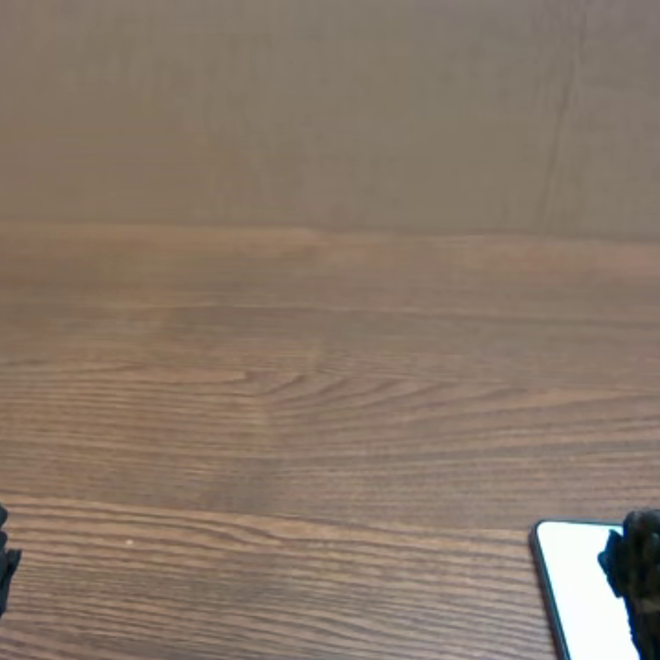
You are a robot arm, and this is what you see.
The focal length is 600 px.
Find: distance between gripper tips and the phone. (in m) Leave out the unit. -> 0.224
